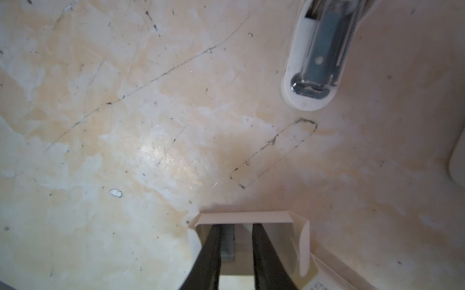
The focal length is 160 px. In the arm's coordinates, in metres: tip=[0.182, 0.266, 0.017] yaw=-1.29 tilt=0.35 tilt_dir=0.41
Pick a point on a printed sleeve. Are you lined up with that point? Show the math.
Printed sleeve: pixel (327, 277)
Where the gripper would land: (234, 234)
Error right in the image ≈ 0.052 m
Error up in the image ≈ -0.019 m
Image right, in the arm's axes = (cos(yaw), sin(yaw)) = (cos(-1.29), sin(-1.29)) = (0.277, -0.961)
Image up, in the arm's axes = (-sin(yaw), cos(yaw)) = (0.961, 0.277)
Move = error right × image right + error up × image up = 0.052 × (0.277, -0.961) + (-0.019) × (0.961, 0.277) = (-0.004, -0.055) m
Target = tip + move = (0.182, 0.266) + (-0.004, -0.055) = (0.178, 0.211) m
Length of the move = √((-0.004)² + (-0.055)²) = 0.055 m
Lined up (within 0.02 m)? 0.055 ≥ 0.02, so no
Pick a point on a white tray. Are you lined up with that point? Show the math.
White tray: pixel (241, 217)
Where the gripper would land: (234, 234)
Error right in the image ≈ 0.005 m
Error up in the image ≈ 0.009 m
Image right, in the arm's axes = (cos(yaw), sin(yaw)) = (cos(-1.29), sin(-1.29)) = (0.277, -0.961)
Image up, in the arm's axes = (-sin(yaw), cos(yaw)) = (0.961, 0.277)
Move = error right × image right + error up × image up = 0.005 × (0.277, -0.961) + 0.009 × (0.961, 0.277) = (0.010, -0.002) m
Target = tip + move = (0.182, 0.266) + (0.010, -0.002) = (0.192, 0.264) m
Length of the move = √(0.010² + (-0.002)²) = 0.010 m
Lined up (within 0.02 m)? 0.010 < 0.02, so yes
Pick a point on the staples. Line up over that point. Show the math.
Staples: pixel (228, 242)
Where the gripper would land: (234, 234)
Error right in the image ≈ -0.003 m
Error up in the image ≈ -0.002 m
Image right, in the arm's axes = (cos(yaw), sin(yaw)) = (cos(-1.29), sin(-1.29)) = (0.277, -0.961)
Image up, in the arm's axes = (-sin(yaw), cos(yaw)) = (0.961, 0.277)
Move = error right × image right + error up × image up = -0.003 × (0.277, -0.961) + (-0.002) × (0.961, 0.277) = (-0.003, 0.002) m
Target = tip + move = (0.182, 0.266) + (-0.003, 0.002) = (0.179, 0.268) m
Length of the move = √((-0.003)² + 0.002²) = 0.004 m
Already lined up (within 0.02 m)? 0.004 < 0.02, so yes
